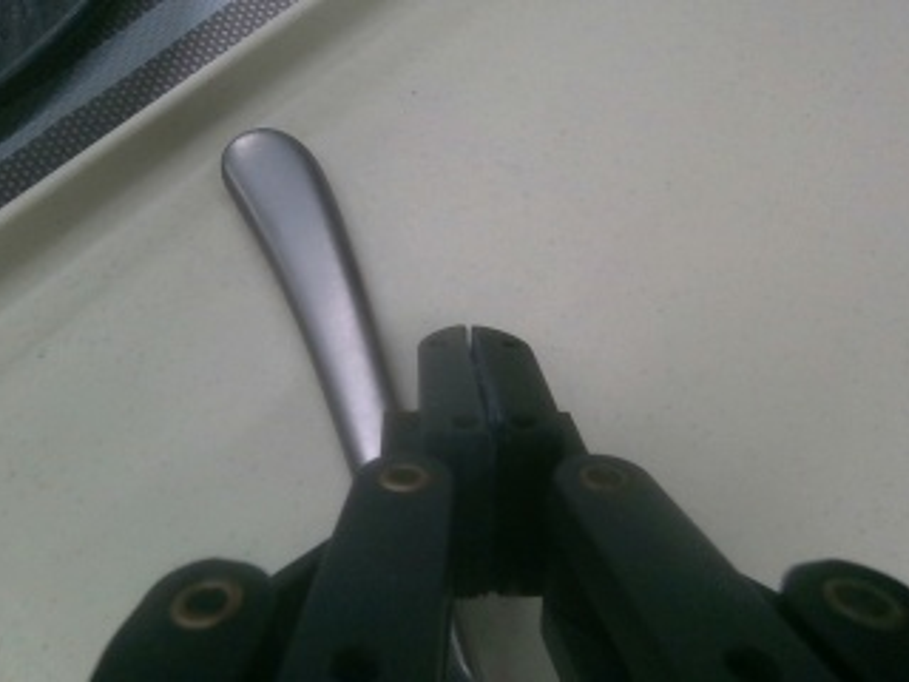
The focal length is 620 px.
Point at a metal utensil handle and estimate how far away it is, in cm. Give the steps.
Position in the image: (302, 268)
Edges: (291, 305), (359, 275)
Apparent size = √((359 − 291)² + (305 − 275)²) = 74 px
Real size ≈ 1.4 cm
Distance from the camera = focal length × real size ÷ apparent size = 620 × 1.4 ÷ 74 = 11.7 cm
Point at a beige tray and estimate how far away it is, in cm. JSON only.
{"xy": [731, 214], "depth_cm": 13.2}
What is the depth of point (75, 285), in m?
0.119
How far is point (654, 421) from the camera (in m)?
0.117
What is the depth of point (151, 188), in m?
0.125
